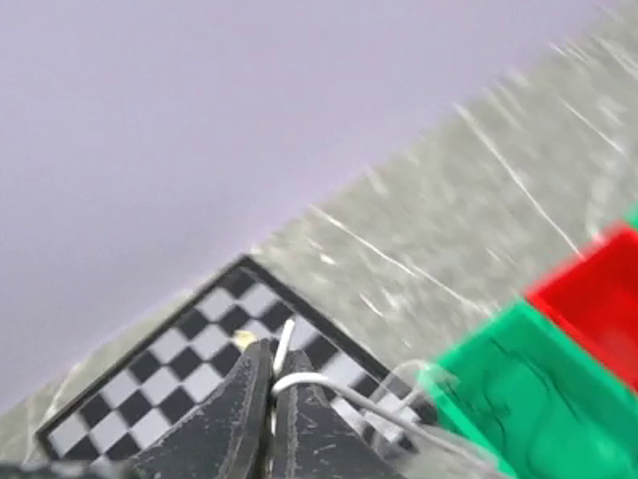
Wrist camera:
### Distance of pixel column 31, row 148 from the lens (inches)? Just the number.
23.3

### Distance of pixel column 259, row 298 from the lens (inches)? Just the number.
28.1

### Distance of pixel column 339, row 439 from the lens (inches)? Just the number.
3.4

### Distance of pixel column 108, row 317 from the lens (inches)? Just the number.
29.6

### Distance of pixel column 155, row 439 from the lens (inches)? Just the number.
24.8

